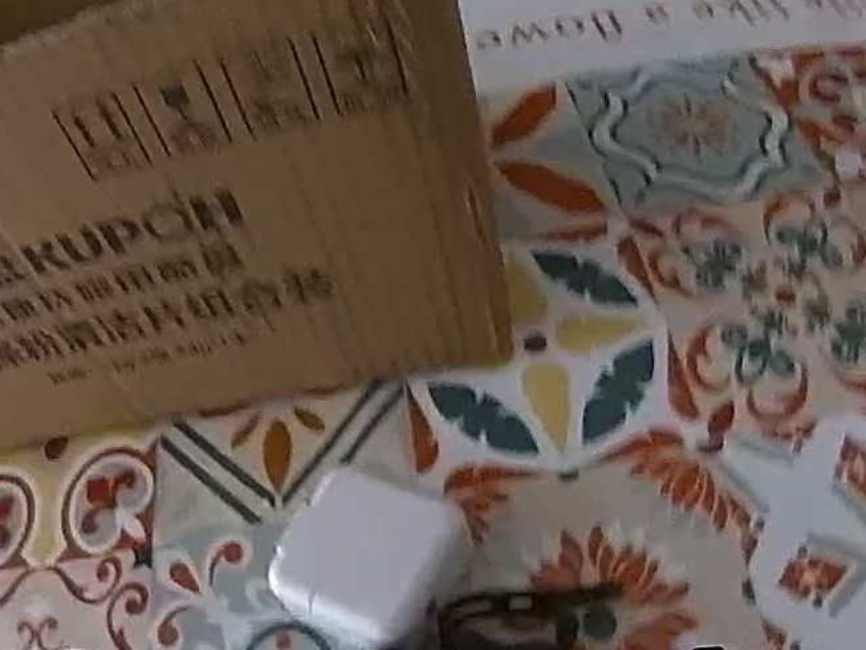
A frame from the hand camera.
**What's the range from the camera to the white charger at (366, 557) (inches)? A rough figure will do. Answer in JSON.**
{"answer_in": 8}

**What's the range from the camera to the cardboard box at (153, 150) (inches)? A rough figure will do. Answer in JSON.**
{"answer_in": 7}

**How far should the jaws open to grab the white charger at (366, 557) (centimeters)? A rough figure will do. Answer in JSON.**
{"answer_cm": 5}

